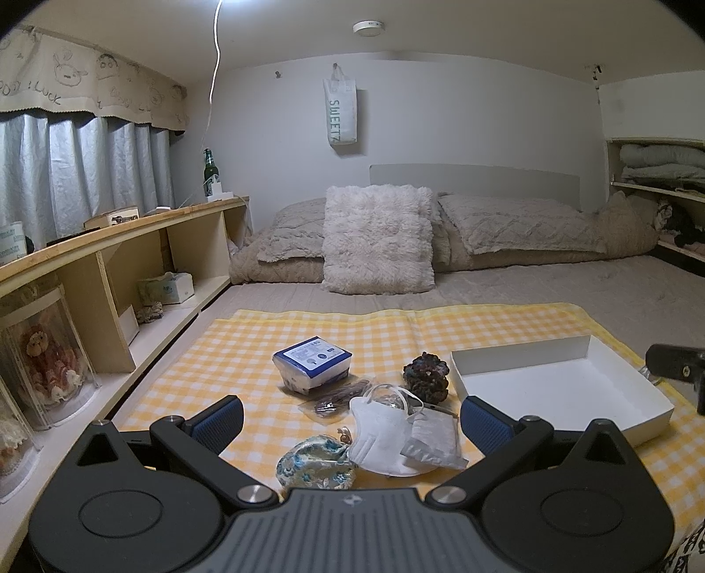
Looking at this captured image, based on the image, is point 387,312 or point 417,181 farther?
point 417,181

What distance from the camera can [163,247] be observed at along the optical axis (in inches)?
42.89

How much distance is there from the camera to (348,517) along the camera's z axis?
0.177 feet

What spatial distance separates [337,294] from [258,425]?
640 mm

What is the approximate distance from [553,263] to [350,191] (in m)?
0.846

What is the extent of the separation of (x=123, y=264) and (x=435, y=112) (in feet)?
4.595

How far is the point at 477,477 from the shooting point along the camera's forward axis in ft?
0.215

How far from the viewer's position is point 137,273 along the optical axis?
91.4 centimetres

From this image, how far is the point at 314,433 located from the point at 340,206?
31.27 inches

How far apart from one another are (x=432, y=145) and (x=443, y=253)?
59.0 cm

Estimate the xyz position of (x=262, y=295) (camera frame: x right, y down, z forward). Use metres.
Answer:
(-0.289, -0.081, 1.029)

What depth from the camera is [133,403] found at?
1.620 feet

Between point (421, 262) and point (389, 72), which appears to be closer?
point (421, 262)

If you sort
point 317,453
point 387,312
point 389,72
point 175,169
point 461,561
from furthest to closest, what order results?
point 175,169 > point 389,72 > point 387,312 > point 317,453 > point 461,561

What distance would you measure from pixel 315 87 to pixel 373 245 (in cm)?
86.3

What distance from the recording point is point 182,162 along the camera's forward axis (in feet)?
4.188

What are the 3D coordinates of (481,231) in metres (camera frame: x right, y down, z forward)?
(0.480, -0.333, 1.125)

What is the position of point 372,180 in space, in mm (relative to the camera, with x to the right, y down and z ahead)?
(93, -630, 1381)

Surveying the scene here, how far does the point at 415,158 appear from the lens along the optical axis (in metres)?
1.340

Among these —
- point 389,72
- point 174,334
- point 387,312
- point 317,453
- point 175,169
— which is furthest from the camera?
point 175,169

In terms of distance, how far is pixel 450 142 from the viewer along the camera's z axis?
1307mm

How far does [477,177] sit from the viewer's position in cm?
137.0

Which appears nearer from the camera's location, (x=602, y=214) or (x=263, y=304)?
(x=263, y=304)
